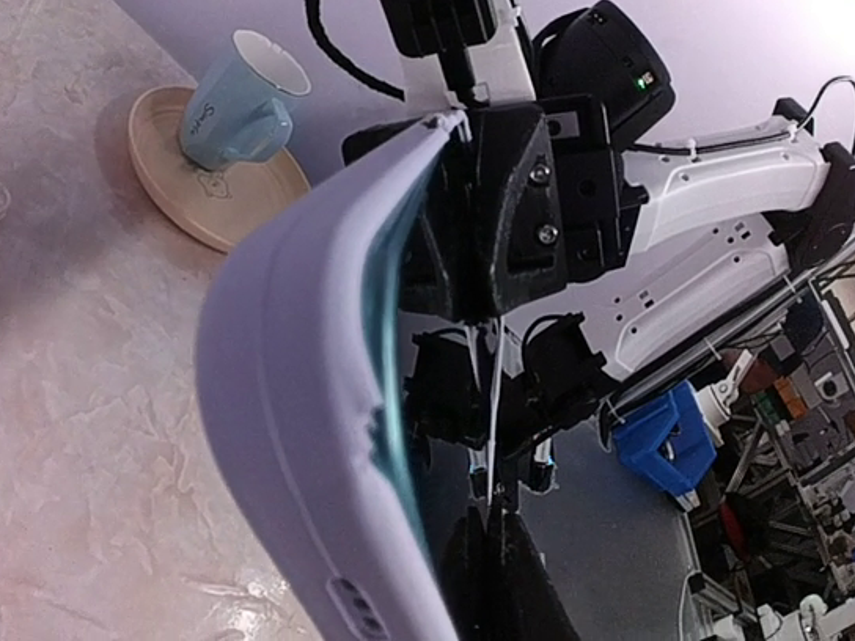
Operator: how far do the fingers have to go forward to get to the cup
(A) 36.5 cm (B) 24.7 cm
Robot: (A)
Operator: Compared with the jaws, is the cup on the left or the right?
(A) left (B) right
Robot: (A)
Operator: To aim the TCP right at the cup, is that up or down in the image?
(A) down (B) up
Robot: (B)
